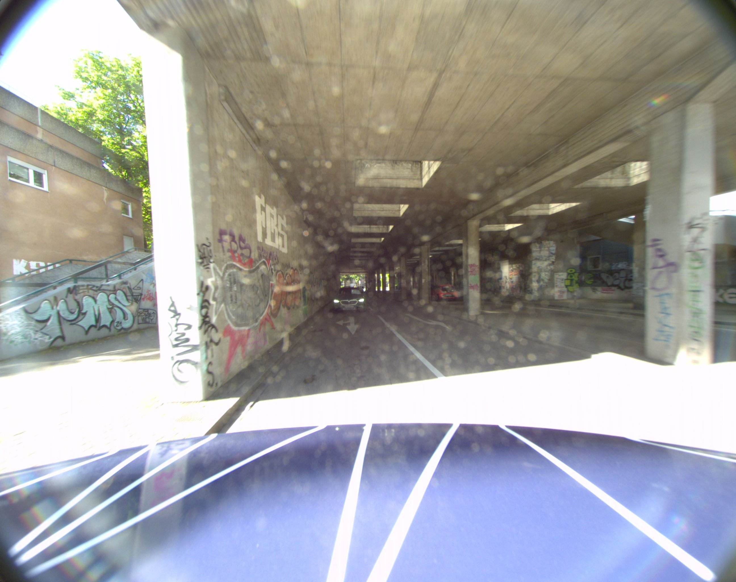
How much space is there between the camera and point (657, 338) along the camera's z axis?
14.0 ft

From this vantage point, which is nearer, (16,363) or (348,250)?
(16,363)

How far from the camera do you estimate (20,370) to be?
5.35m

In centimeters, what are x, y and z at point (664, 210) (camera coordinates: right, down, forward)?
(470, -132, 412)

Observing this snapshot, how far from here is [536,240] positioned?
60.4 ft

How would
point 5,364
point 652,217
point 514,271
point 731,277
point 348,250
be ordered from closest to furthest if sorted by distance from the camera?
point 652,217, point 5,364, point 731,277, point 514,271, point 348,250

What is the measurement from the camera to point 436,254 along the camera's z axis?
2929 cm

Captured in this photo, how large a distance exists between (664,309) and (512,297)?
18678mm

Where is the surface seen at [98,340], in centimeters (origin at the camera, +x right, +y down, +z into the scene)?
(-794, 136, 756)

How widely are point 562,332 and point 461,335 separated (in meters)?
3.21

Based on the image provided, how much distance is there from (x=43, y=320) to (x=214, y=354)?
6044 mm

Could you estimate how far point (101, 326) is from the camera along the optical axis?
25.4ft

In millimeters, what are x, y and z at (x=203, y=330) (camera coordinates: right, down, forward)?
(-2317, 505, 3602)

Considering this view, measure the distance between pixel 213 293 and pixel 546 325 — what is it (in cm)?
1061

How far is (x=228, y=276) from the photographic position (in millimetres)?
4435

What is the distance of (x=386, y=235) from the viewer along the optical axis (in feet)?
53.7

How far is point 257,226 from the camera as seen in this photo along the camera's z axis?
6.02 meters

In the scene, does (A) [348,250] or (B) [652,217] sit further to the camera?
(A) [348,250]

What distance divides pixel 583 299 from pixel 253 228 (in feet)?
73.5

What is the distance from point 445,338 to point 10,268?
21366mm

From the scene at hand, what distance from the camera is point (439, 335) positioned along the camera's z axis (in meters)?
8.43

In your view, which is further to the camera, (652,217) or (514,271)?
(514,271)

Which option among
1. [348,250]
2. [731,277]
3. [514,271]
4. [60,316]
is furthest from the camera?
[348,250]
